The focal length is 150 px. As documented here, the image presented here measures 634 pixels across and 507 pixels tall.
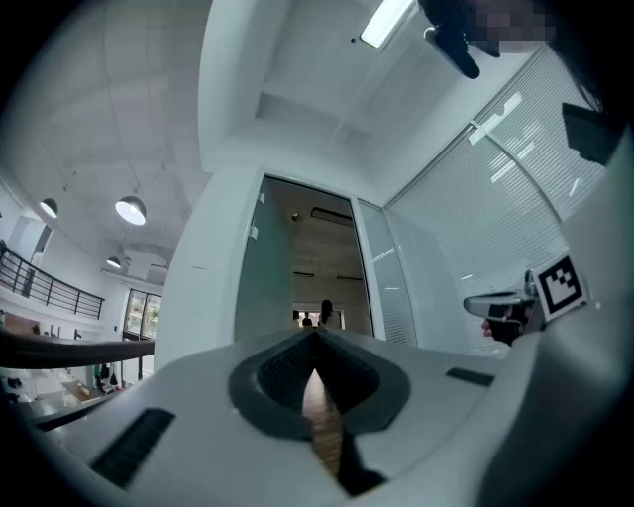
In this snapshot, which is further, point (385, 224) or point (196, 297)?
point (385, 224)

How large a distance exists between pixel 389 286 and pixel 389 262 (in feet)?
0.681

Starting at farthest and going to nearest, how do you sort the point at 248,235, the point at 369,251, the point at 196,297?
the point at 369,251, the point at 248,235, the point at 196,297

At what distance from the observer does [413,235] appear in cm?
113.3

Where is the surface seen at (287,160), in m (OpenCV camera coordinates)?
(-0.282, -0.780, 1.131)

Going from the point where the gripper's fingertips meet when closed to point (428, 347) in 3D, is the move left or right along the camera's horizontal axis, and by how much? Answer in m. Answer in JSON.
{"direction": "right", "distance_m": 0.763}

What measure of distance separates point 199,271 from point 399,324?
1.200 m

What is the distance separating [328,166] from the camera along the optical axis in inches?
53.40

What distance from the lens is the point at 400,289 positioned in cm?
104.9

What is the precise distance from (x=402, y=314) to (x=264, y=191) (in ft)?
4.321

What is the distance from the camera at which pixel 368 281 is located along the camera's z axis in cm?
95.7

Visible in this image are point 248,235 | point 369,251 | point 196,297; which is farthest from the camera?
point 369,251

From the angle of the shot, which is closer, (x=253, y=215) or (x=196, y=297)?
(x=196, y=297)

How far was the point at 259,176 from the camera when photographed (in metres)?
0.924

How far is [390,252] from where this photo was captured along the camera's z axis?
1.199 meters

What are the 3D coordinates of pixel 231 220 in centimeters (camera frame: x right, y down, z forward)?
(-47.2, -17.1, 70.7)

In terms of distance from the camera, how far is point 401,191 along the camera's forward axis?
126.1 centimetres

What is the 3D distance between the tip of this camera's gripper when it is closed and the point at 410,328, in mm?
1158

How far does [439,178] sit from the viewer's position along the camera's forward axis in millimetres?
923

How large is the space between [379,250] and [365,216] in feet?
1.084

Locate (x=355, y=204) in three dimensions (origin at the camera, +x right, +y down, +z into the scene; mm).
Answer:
(301, -427, 1264)

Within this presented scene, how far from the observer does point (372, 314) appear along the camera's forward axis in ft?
2.775

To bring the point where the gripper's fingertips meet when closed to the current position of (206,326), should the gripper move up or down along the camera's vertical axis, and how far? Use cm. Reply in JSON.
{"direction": "down", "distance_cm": 23.9}

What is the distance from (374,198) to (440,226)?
735mm

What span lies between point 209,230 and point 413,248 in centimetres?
140.7

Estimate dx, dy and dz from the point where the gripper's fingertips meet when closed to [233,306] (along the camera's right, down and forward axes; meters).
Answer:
(-0.378, 0.174, 0.446)

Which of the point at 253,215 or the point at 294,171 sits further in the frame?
the point at 294,171
